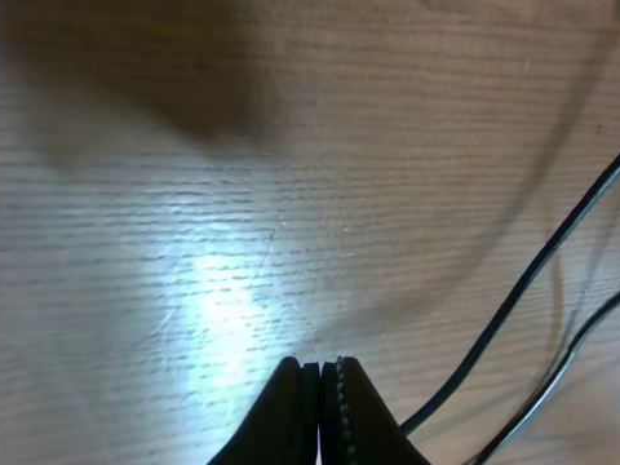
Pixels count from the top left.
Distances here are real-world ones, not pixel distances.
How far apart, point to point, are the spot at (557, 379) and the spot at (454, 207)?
15.8 centimeters
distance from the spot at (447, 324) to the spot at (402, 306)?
3.1 centimeters
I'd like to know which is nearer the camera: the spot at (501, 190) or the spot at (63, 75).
The spot at (63, 75)
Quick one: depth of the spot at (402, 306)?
17.8 centimeters
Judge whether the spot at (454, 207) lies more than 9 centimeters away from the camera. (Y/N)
Y
